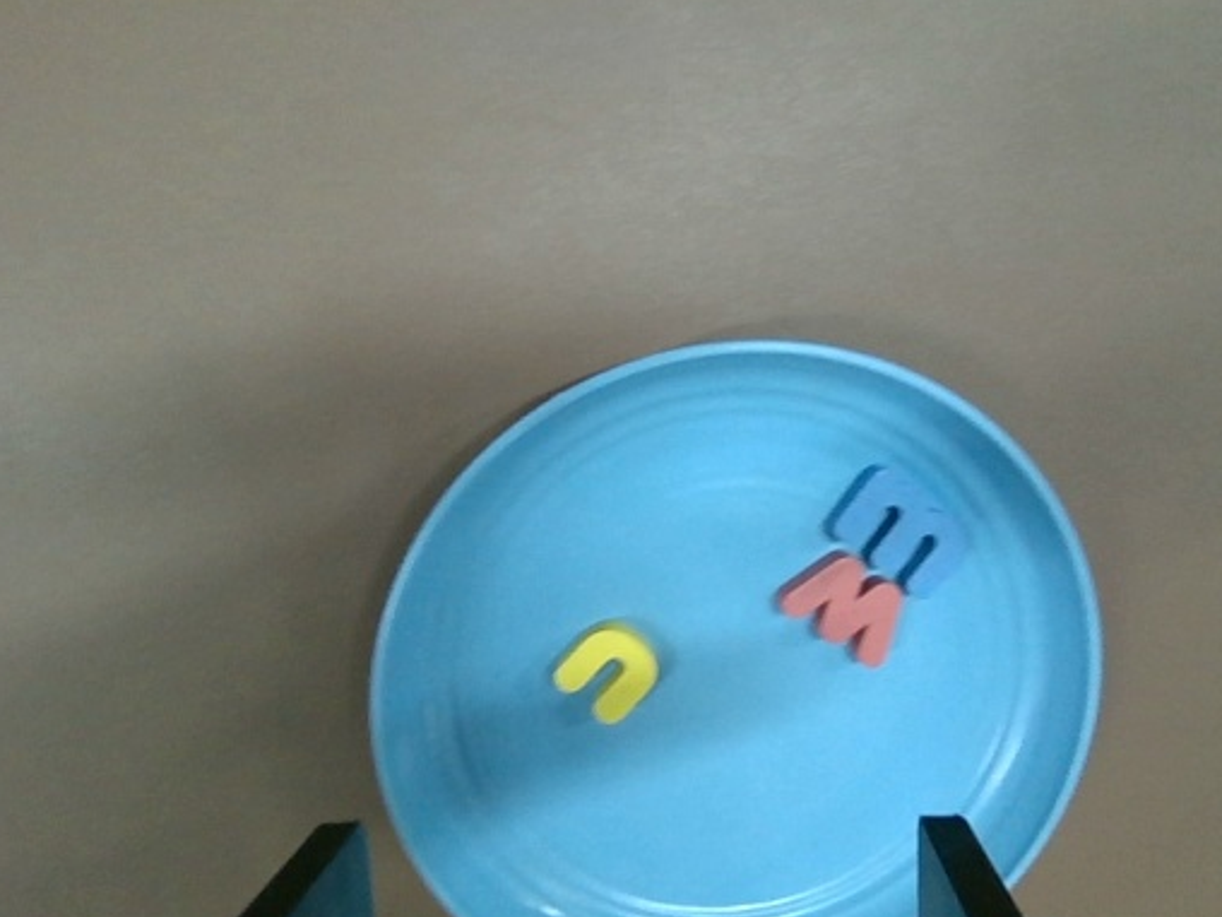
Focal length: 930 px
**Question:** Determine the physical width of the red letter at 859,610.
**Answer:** 2 centimetres.

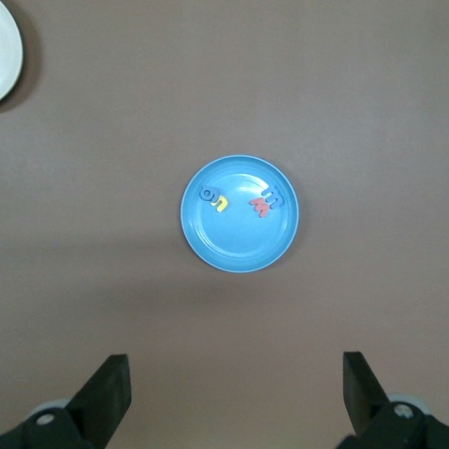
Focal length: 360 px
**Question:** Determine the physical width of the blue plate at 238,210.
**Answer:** 20 centimetres.

